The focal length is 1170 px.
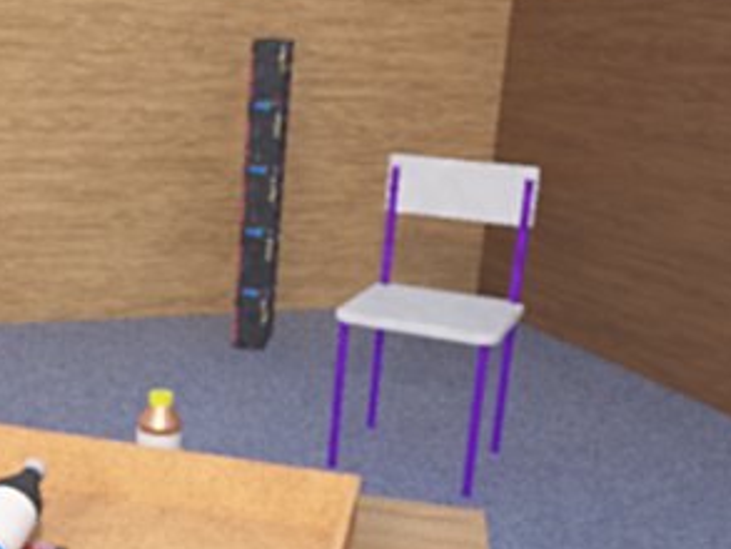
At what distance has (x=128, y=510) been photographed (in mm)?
1428

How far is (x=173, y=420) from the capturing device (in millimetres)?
1506

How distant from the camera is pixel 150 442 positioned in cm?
149.8

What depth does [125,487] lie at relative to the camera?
1458 millimetres

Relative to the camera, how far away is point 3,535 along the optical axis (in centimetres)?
117.4
